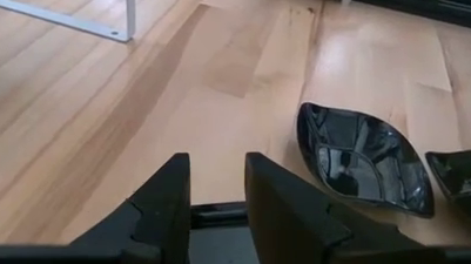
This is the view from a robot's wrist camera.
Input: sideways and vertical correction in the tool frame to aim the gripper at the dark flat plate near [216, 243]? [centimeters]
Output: Right: 1 cm, then down: 9 cm.
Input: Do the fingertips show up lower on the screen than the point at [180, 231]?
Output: No.
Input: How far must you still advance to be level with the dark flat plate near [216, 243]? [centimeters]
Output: 8 cm.
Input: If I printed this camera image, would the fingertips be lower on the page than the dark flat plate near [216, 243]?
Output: No.
